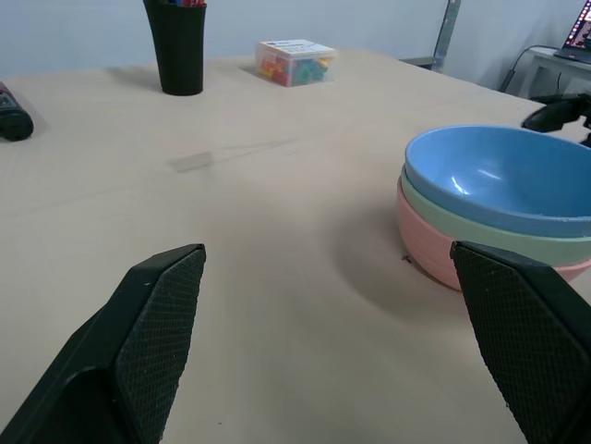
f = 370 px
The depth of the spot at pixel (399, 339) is 22 centimeters.
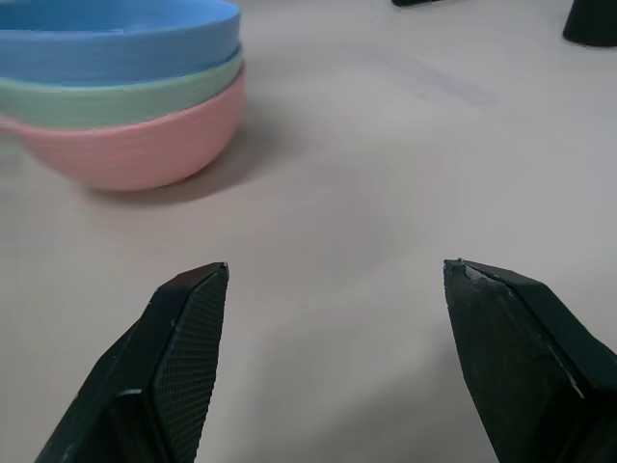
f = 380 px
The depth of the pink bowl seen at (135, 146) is 19 centimeters.
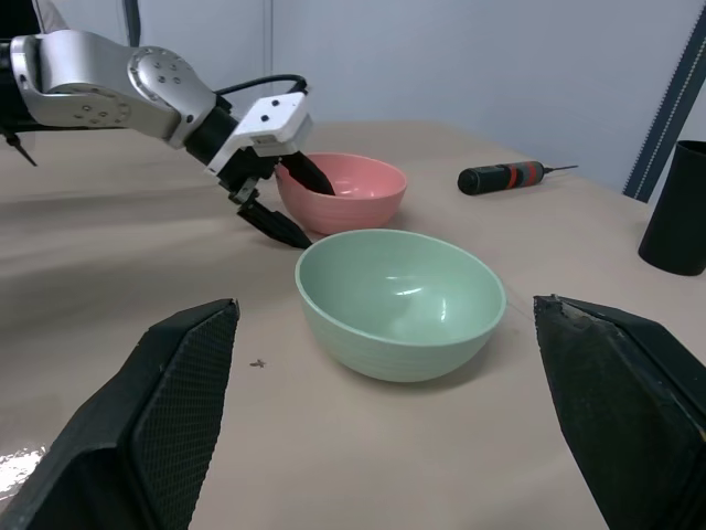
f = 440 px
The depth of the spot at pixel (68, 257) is 36 centimeters.
